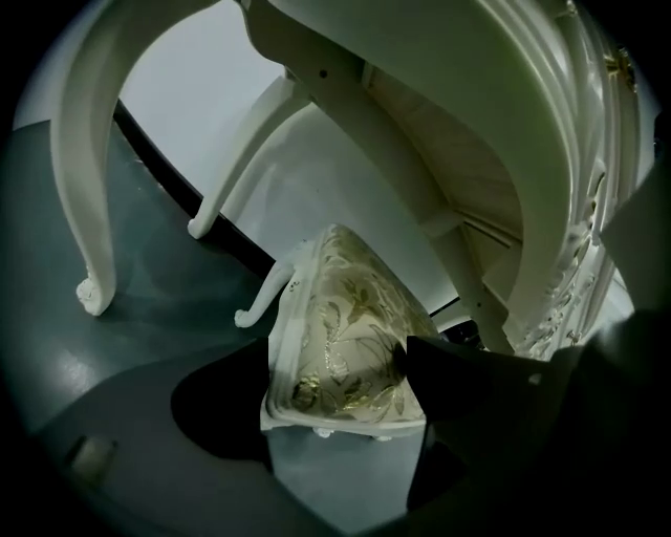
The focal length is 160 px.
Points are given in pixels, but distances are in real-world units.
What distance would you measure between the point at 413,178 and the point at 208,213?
21.29 inches

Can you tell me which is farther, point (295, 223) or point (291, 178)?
point (295, 223)

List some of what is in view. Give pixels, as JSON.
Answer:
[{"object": "stool", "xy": [346, 350]}]

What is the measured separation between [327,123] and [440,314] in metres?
0.796

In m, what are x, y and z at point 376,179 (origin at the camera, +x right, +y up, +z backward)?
(0.101, 0.227, -0.377)

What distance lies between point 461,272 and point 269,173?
640mm

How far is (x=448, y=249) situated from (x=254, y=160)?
58.9 centimetres

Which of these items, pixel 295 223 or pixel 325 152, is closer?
pixel 325 152

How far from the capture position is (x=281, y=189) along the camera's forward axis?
0.398m

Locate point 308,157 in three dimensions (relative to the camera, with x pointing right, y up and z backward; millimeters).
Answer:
(-76, 280, -356)

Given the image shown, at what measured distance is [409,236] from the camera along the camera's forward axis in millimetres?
454

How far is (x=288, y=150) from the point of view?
1.132ft

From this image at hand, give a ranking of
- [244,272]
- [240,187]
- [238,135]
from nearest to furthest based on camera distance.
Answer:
1. [238,135]
2. [240,187]
3. [244,272]

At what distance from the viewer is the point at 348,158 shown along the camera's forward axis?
1.160 feet

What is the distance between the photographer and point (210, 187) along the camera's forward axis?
31.1 cm

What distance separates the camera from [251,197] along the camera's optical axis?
408 millimetres

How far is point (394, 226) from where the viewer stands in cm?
44.1

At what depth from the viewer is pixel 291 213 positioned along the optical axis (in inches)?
17.09
